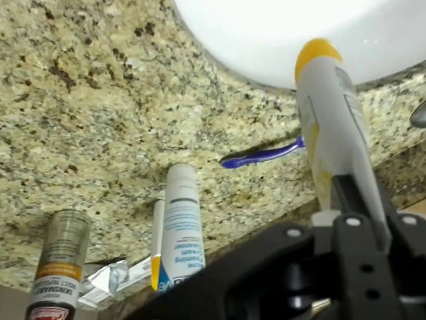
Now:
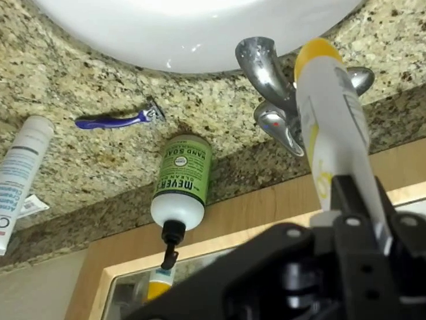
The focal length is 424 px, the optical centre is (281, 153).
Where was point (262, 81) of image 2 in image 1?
out of view
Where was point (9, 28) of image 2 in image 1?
[174, 70]
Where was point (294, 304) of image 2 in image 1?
moved
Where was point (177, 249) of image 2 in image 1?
hidden
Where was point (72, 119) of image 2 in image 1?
[217, 160]
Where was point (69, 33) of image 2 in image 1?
[228, 65]
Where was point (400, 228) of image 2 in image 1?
on the gripper
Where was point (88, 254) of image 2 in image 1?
hidden
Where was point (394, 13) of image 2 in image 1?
out of view
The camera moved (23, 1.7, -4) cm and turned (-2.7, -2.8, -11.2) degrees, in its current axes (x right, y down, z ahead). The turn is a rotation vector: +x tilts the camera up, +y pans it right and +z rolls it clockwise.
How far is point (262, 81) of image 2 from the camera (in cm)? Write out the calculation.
In image 1: out of view, so can't triangulate
Depth: about 41.3 cm
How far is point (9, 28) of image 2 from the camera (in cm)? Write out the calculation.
In image 1: (174, 70)
Lens distortion: small
Corrected for the turn = (174, 70) rotated by (2.7, 2.8, 11.2) degrees = (215, 33)
Parallax in x = 215 - 9 = 206 px
Pixels from centre = 215 - 281 = -66 px
Depth = (focal length * move right - pixels from centre * move ahead) / parallax = (424 * 23 - (-66) * (-4)) / 206 = (9752 - 264) / 206 = 9488 / 206 = 46.1 cm
